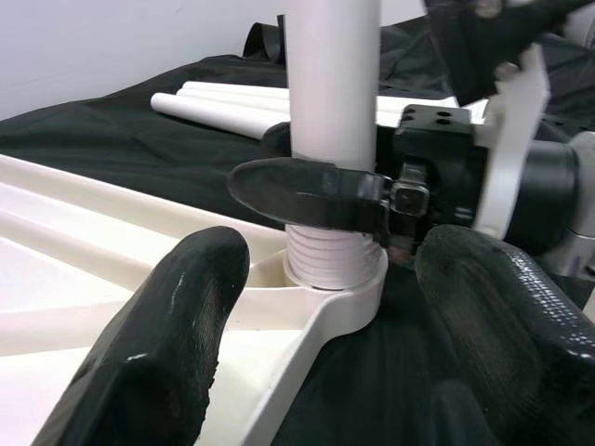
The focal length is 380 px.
How far away does pixel (346, 383) sit from the point where this was shot in mm?

152

Tell me the distance from the viewpoint to pixel (130, 254). (Unit: mm)

203

Compute the depth difference, pixel (35, 193) minus pixel (480, 195). (Unit: mm)

122

So how far away from us is pixel (564, 173) in this picture in mm?

132

Where along the depth axis is pixel (303, 151), counting from the camera in mm?

148

